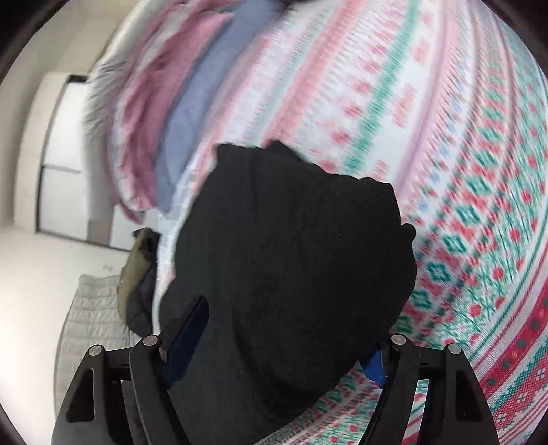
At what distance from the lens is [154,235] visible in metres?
0.88

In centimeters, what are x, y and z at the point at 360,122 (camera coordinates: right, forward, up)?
(6.9, 15.0, 8.2)

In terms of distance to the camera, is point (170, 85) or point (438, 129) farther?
point (170, 85)

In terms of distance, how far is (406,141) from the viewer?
113 mm

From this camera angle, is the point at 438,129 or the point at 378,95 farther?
the point at 378,95

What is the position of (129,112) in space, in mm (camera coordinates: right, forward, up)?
(-398, 435, 317)

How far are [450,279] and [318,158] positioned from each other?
14.4 cm

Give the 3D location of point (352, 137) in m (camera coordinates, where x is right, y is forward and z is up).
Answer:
(0.062, 0.154, 0.070)

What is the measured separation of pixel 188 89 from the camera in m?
0.48

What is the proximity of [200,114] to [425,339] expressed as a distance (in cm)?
63.9

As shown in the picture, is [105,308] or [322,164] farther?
[105,308]

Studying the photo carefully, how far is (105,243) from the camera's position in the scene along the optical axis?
1.74 m

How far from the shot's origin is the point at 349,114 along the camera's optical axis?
0.528ft

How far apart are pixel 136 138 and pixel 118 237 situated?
1.85 meters

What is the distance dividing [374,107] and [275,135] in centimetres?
14.0

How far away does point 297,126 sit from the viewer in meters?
0.22

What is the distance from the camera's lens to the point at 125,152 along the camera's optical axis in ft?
1.61

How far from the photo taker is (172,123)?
1.702ft

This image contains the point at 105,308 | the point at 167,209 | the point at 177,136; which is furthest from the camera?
the point at 105,308

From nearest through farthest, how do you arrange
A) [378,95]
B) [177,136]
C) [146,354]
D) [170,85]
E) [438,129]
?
[146,354], [438,129], [378,95], [170,85], [177,136]

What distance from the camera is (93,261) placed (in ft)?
4.86

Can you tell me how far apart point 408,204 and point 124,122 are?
2.170 ft

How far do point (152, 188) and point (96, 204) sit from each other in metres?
0.24
